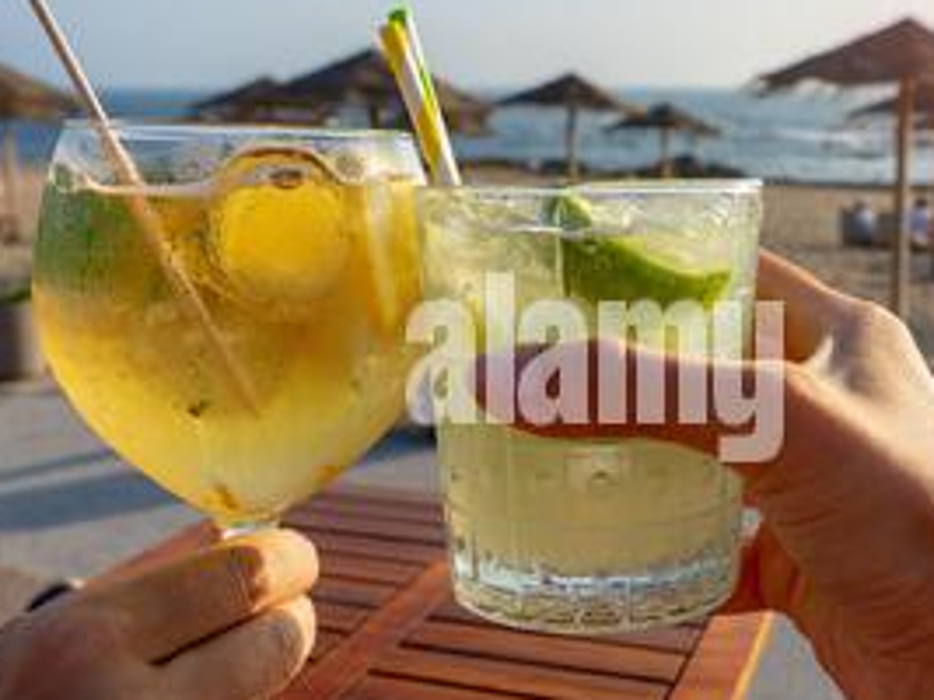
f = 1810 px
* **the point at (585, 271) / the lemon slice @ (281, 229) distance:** 0.078 meters
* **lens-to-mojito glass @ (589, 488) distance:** 0.457 meters
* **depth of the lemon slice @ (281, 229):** 0.454 meters
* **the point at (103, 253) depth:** 0.449 meters
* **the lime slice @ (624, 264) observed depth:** 0.445 meters
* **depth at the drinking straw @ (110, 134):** 0.447 meters
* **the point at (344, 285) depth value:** 0.466 meters
